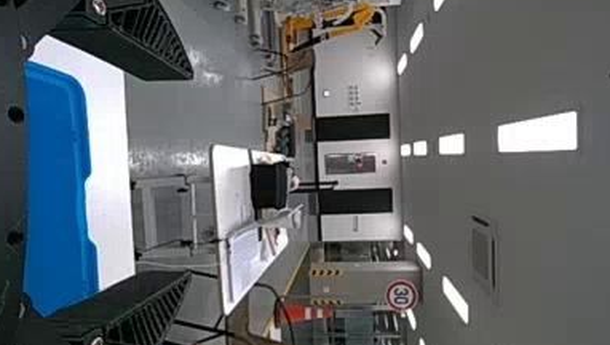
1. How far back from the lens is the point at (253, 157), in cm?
164.4 cm
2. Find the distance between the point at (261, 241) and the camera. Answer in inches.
65.0 in
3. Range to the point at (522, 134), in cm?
300.4 cm
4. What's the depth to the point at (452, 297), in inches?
205.8 in
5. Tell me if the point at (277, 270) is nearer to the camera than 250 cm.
no
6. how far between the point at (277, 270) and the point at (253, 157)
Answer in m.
4.243 m
